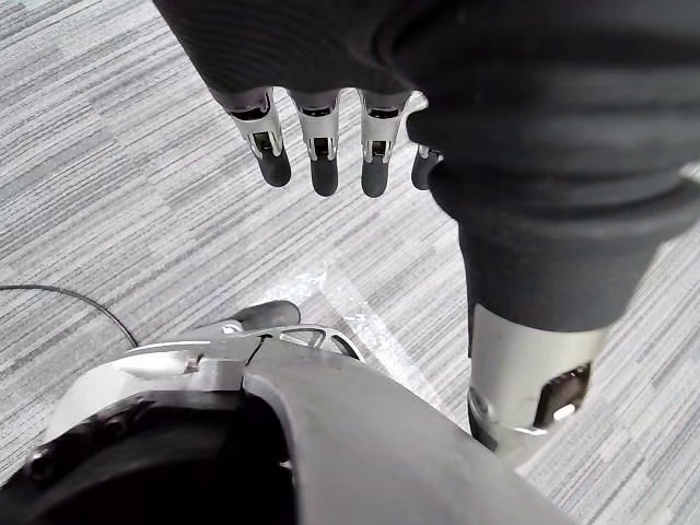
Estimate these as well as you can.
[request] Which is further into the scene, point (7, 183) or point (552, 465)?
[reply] point (552, 465)
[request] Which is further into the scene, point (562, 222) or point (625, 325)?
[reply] point (625, 325)
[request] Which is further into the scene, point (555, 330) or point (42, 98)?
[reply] point (42, 98)
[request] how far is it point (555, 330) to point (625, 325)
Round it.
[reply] approx. 0.87 m
